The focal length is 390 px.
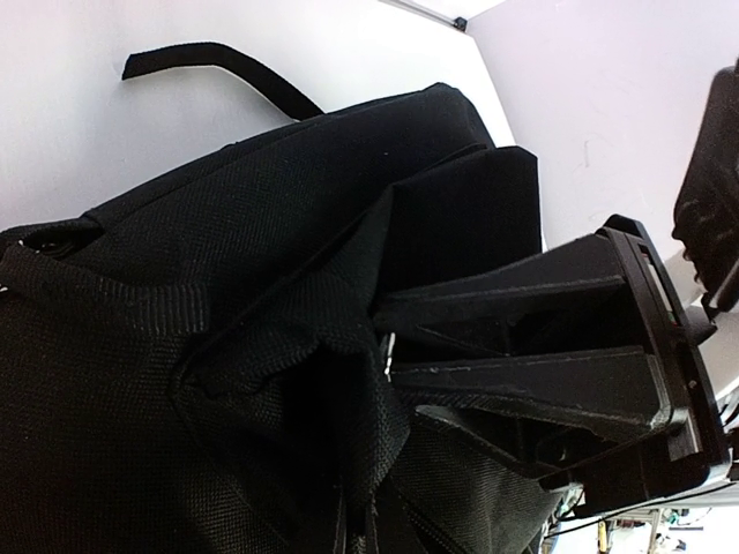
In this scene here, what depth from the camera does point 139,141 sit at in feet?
0.635

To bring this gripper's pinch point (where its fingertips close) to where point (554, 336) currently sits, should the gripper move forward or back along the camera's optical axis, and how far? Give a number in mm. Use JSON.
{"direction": "forward", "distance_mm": 32}

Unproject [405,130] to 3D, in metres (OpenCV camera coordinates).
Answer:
(0.018, -0.054, 0.147)

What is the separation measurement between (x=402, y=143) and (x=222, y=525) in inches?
5.43

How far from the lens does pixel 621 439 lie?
8.3cm

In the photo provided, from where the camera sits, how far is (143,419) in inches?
2.99

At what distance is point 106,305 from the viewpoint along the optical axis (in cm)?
7.0

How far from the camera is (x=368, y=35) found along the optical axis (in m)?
0.370

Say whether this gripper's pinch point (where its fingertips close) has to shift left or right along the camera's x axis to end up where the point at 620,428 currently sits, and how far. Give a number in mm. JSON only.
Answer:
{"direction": "right", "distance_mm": 66}

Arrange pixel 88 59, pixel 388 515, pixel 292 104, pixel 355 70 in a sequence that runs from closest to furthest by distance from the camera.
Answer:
1. pixel 388 515
2. pixel 88 59
3. pixel 292 104
4. pixel 355 70

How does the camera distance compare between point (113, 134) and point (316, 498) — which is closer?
point (316, 498)

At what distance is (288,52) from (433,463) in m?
0.306

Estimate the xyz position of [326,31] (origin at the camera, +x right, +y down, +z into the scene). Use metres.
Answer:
(-0.032, -0.224, 0.323)

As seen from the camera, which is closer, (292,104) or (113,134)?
(113,134)

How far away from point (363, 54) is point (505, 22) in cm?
40.0

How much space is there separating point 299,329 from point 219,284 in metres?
0.023

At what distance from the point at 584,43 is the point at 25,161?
718mm

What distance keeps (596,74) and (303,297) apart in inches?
26.06

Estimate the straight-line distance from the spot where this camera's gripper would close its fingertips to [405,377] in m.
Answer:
0.027

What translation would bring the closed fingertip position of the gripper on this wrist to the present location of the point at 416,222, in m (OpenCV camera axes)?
(0.019, -0.068, 0.038)

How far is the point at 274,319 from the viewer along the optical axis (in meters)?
0.086

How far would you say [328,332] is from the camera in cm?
8.3

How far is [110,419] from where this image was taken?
7.2cm

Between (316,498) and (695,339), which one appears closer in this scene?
(316,498)

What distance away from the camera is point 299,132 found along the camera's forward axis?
0.118m

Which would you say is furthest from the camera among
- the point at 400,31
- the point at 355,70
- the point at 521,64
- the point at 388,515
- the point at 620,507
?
the point at 521,64

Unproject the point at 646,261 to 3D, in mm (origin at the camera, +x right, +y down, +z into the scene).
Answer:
(102, -3, 114)
